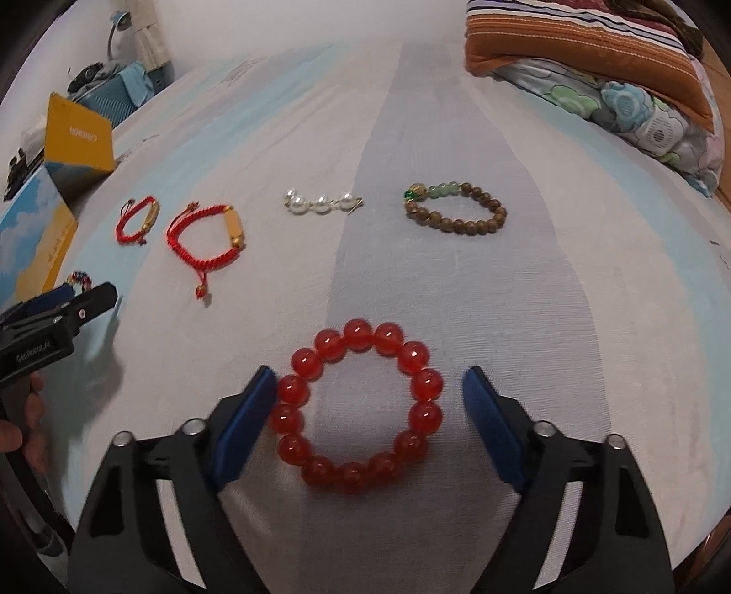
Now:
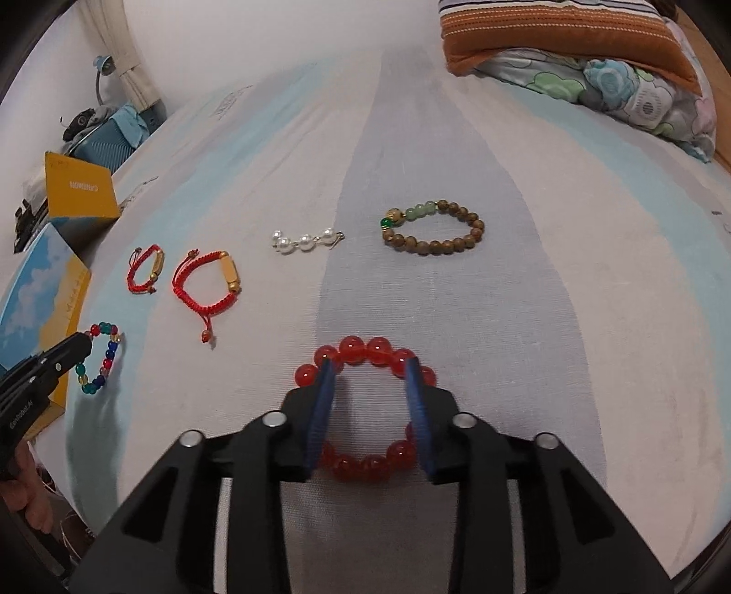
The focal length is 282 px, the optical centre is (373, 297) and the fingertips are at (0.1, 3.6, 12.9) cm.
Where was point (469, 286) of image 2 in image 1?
[491, 269]
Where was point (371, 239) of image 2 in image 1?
[392, 210]
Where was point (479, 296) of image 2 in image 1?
[499, 282]
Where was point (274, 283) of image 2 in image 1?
[285, 242]
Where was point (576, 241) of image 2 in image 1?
[588, 244]
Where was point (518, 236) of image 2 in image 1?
[537, 230]
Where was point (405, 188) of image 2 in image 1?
[426, 167]
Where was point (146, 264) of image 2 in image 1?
[139, 215]
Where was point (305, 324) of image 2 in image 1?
[318, 288]
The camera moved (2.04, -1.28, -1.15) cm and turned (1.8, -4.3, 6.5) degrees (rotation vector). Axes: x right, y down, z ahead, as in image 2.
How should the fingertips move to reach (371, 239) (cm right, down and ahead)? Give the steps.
In image 1: (392, 210)
Lens distortion: small
Corrected for the turn = (392, 210) rotated by (-1.8, 4.3, -6.5) degrees = (404, 216)
Disparity in x = 404 - 371 = 33 px
Pixels from centre = 404 - 373 = 31 px
Depth = (focal length · move right - pixels from centre · move ahead) / disparity = (282 · 2.04 - 31 · (-1.15)) / 33 = (575.28 - (-35.65)) / 33 = 610.93 / 33 = 18.5 cm
Right of the camera = (x - centre x) · depth / focal length = (371 - 373) · 18.5 / 282 = -0.1 cm
Down from the camera = (y - centre y) · depth / focal length = (239 - 297) · 18.5 / 282 = -3.8 cm
From the fingertips = (right, down, depth) - fingertips = (-0.1, -3.8, 18.5) - (0.1, 3.6, 12.9) = (-0.2, -7.4, 5.6) cm
Between the fingers? no
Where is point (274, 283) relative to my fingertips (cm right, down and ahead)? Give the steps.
In image 1: (285, 242)
Lens distortion: small
Corrected for the turn = (285, 242) rotated by (-1.8, 4.3, -6.5) degrees = (303, 261)
Disparity in x = 303 - 274 = 29 px
Pixels from centre = 303 - 373 = -70 px
Depth = (focal length · move right - pixels from centre · move ahead) / disparity = (282 · 2.04 - (-70) · (-1.15)) / 29 = (575.28 - 80.5) / 29 = 494.78 / 29 = 17.1 cm
Right of the camera ≈ -6.2 cm
Down from the camera ≈ -0.9 cm
From the fingertips = (right, down, depth) - fingertips = (-6.2, -0.9, 17.1) - (0.1, 3.6, 12.9) = (-6.3, -4.5, 4.2) cm
Between the fingers? no
